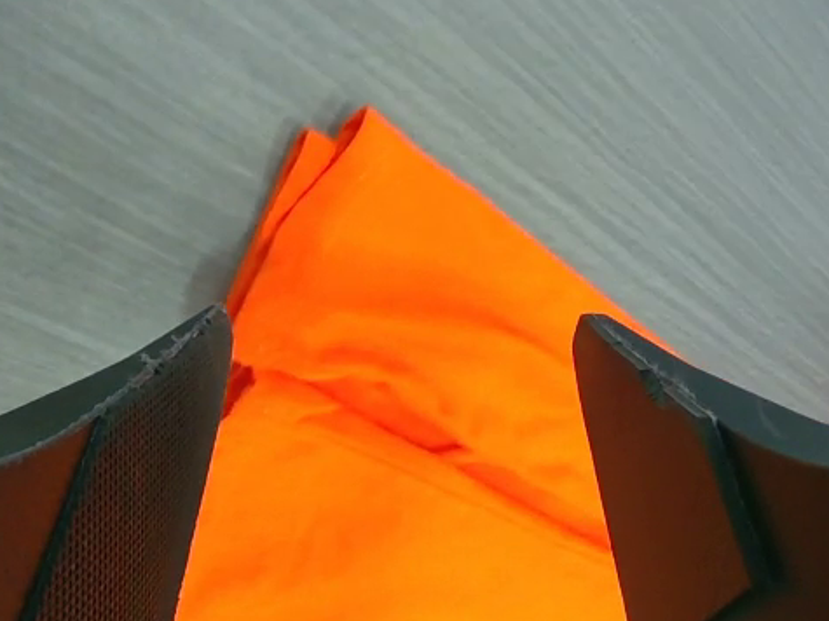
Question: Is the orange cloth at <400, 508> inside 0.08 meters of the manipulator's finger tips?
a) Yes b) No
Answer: b

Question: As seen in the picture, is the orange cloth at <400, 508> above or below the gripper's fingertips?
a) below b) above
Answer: a

